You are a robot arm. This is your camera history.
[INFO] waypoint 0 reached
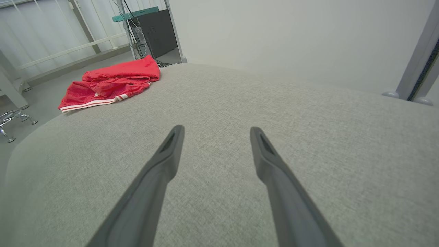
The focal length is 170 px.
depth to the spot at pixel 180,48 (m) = 1.04
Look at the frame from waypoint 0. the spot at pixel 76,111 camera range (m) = 0.37
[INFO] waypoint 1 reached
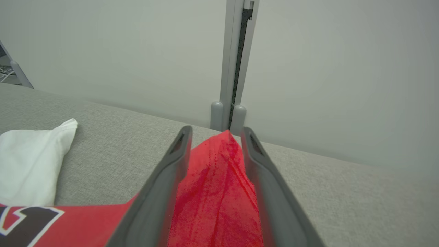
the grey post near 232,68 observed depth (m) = 0.46
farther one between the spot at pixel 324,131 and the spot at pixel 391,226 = spot at pixel 324,131
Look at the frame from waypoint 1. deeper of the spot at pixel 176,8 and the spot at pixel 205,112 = spot at pixel 205,112
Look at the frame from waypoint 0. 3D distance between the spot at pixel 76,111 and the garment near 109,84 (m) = 0.10
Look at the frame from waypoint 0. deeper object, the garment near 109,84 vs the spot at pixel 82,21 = spot at pixel 82,21
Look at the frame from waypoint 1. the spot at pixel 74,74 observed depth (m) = 0.62
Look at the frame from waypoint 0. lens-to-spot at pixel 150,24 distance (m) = 1.81
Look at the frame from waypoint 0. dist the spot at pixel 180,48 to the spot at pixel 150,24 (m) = 1.11
